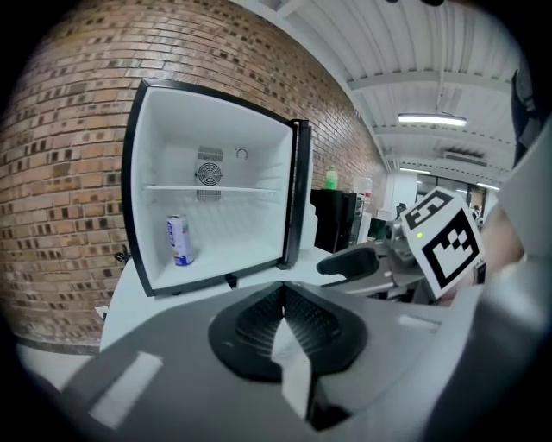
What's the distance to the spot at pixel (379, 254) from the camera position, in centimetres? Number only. 13.9
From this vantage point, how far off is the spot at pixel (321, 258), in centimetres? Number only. 54.5
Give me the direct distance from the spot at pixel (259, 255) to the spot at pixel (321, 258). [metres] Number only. 0.285
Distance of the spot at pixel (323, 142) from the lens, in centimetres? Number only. 110.8
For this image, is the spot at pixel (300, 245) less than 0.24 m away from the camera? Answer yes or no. no
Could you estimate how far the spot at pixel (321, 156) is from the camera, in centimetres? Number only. 113.3
